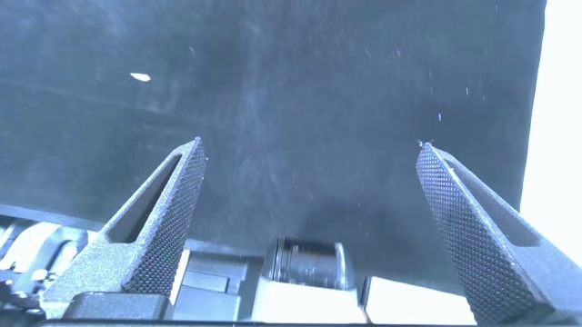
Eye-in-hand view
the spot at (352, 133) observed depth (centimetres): 36.5
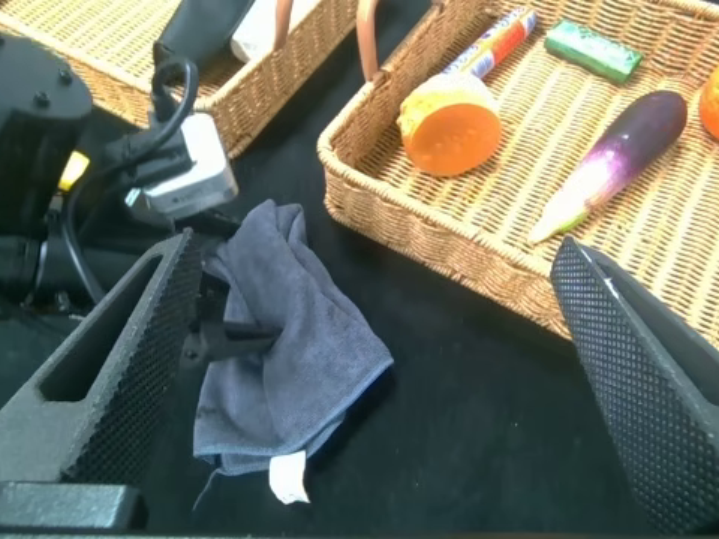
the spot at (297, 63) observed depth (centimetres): 44.5
